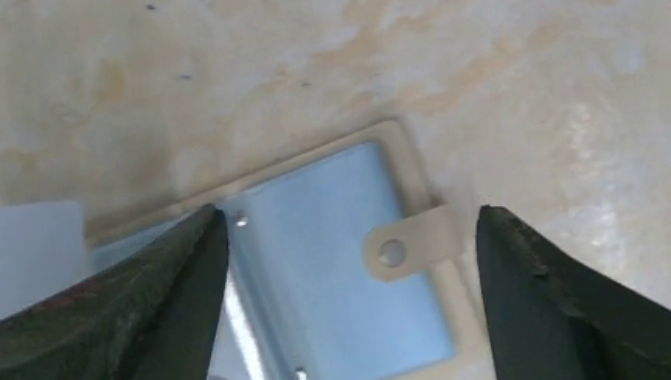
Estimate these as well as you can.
> How far back from the lens is the surface at (348, 202)?
(a) 0.152 m
(b) 0.283 m
(c) 0.082 m
(d) 0.044 m
b
> In terms of depth, which comes first from the camera: the surface at (435, 157) or the surface at (547, 293)?
(a) the surface at (435, 157)
(b) the surface at (547, 293)
b
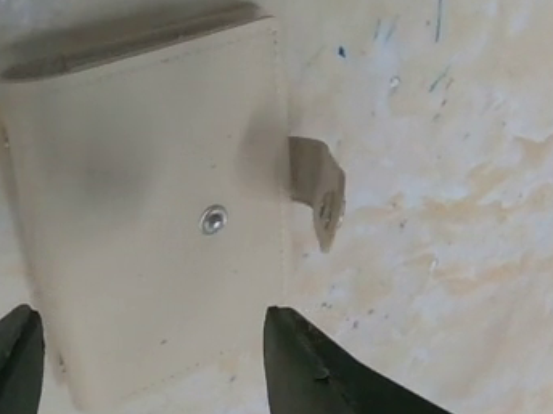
> How far back from the lens is the surface at (124, 239)?
(a) 0.803 m
(b) 0.094 m
(c) 0.192 m
(d) 0.393 m
c
> In terms of depth, which comes first from the camera: the surface at (348, 28) or the surface at (418, 365)?
(a) the surface at (348, 28)
(b) the surface at (418, 365)
a
